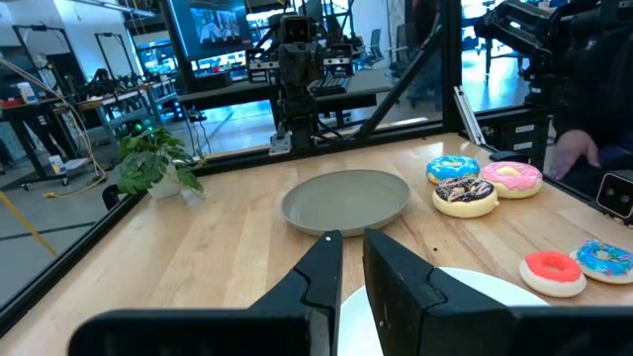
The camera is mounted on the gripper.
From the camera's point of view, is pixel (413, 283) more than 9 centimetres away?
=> no
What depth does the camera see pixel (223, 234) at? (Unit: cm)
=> 49.6 centimetres
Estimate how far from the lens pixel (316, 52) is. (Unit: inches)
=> 20.3 inches
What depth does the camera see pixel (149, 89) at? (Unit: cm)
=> 454.7 centimetres
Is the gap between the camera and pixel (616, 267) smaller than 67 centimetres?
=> yes
